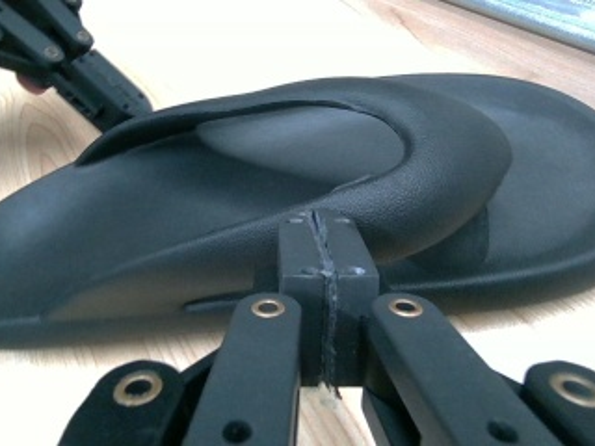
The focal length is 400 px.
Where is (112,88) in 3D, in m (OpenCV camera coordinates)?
(-0.089, -0.065, 0.190)

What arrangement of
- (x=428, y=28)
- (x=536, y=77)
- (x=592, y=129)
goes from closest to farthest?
(x=592, y=129) → (x=536, y=77) → (x=428, y=28)

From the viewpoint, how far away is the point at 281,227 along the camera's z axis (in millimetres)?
101

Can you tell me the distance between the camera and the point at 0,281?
0.171m

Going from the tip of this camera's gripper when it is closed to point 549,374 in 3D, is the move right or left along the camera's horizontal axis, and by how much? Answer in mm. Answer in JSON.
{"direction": "right", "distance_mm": 32}

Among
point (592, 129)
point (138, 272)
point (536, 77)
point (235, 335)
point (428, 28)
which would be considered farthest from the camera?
point (428, 28)

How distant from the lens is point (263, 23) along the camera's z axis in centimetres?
27.0

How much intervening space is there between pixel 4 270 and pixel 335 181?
0.496 ft

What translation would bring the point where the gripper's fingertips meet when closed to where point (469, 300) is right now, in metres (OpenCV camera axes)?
(0.048, 0.015, 0.012)

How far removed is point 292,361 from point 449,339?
0.026 meters

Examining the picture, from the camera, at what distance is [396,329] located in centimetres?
6.8

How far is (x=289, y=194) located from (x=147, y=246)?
65 millimetres

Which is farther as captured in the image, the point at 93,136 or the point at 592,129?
the point at 93,136

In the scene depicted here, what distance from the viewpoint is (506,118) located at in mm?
176

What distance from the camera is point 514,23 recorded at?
215 mm

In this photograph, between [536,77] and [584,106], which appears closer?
[584,106]

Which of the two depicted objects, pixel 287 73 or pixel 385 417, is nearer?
pixel 385 417

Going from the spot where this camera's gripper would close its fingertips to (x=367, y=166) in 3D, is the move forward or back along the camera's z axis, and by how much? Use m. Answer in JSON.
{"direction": "forward", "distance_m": 0.033}

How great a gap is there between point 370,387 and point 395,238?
1.69 inches

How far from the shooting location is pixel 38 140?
0.255 meters

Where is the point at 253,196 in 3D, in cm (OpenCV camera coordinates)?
(-1.8, -1.1, 16.4)

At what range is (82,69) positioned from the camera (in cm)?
17.9

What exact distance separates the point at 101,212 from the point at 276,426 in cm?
16.0

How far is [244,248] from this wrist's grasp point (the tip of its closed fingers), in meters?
0.019

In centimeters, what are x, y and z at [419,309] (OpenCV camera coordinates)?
(2.2, 1.5, 7.3)

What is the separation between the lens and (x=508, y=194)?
151 millimetres

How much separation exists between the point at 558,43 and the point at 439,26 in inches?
2.32
